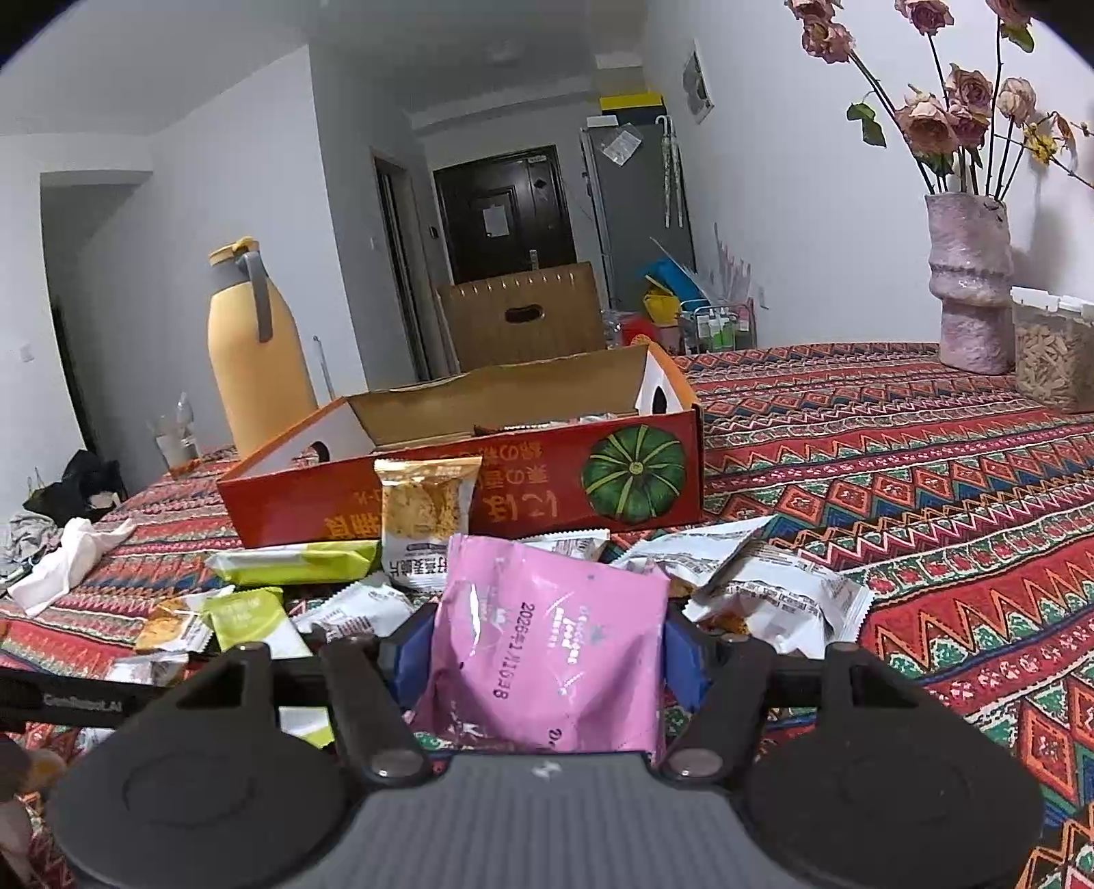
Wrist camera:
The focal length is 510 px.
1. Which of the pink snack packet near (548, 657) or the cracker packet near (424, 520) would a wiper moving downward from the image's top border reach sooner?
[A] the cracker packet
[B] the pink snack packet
[A]
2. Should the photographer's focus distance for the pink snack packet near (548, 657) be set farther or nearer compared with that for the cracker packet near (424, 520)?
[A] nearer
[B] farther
[A]
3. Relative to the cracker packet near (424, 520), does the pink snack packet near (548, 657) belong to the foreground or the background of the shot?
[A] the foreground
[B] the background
[A]
